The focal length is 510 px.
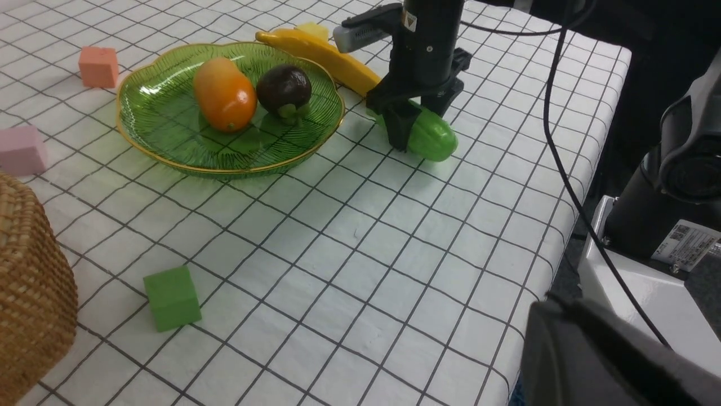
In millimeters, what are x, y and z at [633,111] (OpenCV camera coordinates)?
(805, -291, 1529)

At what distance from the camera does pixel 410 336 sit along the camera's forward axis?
1.462ft

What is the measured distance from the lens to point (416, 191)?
0.58 m

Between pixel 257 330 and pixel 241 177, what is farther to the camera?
pixel 241 177

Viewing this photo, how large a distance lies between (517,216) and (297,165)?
9.86 inches

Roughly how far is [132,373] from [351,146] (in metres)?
0.35

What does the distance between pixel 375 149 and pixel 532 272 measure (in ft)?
0.77

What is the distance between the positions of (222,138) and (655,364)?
0.56m

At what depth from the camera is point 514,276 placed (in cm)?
50.6

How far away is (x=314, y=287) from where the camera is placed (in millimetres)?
472

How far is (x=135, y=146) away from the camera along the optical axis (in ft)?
1.73

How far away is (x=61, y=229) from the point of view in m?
0.49

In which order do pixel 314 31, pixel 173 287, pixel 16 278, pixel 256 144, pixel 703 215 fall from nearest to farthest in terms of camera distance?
pixel 16 278 < pixel 173 287 < pixel 703 215 < pixel 256 144 < pixel 314 31

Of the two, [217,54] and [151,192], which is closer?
[151,192]

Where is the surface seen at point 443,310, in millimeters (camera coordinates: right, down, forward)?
(72, 93, 468)

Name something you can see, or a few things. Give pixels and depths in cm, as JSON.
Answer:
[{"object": "bench", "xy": [338, 254], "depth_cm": 50.3}]

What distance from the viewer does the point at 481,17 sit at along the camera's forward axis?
0.92 meters

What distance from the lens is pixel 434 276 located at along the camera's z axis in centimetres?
49.6
